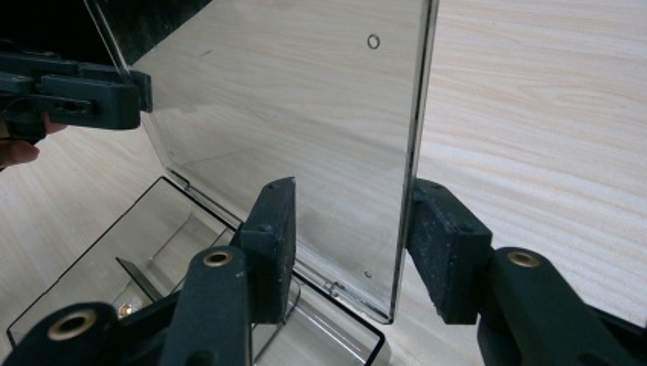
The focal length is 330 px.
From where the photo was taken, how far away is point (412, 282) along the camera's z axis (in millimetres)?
186

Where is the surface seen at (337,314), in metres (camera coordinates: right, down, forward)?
(0.008, 0.074, 0.186)

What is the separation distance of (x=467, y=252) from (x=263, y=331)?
15.8 centimetres

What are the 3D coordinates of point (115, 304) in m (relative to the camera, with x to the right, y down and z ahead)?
(-0.147, 0.086, 0.233)

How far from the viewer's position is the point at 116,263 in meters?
0.227

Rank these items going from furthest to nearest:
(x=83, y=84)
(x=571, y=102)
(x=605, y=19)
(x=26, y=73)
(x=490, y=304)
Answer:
1. (x=605, y=19)
2. (x=571, y=102)
3. (x=26, y=73)
4. (x=83, y=84)
5. (x=490, y=304)

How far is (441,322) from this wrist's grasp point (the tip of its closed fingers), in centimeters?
10.3

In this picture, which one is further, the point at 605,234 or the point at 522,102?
the point at 522,102

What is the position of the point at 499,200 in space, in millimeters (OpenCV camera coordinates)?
(106, 11, 199)

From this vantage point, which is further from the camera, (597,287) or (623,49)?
(623,49)

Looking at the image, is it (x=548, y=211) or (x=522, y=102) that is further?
(x=522, y=102)

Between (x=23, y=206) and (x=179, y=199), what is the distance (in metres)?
0.218

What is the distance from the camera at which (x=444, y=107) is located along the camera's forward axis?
251 millimetres

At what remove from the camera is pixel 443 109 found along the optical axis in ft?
0.823

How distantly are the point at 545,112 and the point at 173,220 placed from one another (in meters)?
0.276

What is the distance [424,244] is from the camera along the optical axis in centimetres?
8.3

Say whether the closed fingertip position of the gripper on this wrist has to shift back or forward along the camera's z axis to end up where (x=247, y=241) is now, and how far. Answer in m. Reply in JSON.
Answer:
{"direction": "back", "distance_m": 0.040}

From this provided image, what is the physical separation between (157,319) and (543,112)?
0.254m

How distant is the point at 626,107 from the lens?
0.209 m

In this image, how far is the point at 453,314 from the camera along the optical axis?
74 millimetres

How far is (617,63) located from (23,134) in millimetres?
362

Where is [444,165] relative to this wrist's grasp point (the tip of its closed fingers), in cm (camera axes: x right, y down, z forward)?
(7.3, -1.8, 11.0)

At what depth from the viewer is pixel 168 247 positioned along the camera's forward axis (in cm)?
24.8

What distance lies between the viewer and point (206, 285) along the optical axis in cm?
6.1

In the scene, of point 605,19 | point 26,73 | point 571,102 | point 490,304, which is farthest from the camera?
point 605,19

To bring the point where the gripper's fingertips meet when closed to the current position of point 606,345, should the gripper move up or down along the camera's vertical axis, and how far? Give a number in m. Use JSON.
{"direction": "down", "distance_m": 0.017}

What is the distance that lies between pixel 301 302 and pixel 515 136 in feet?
0.576
